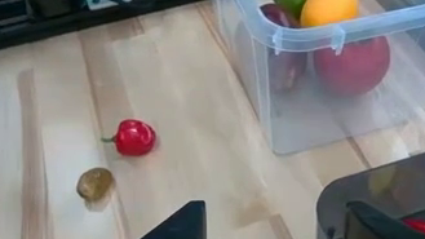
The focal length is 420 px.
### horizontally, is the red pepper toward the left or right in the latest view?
Left

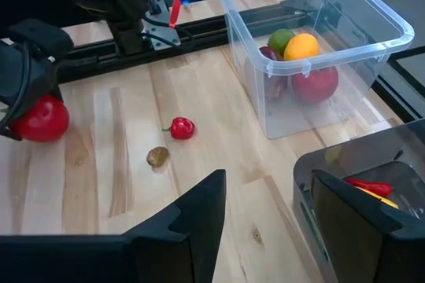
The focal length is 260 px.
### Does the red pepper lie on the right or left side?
Right

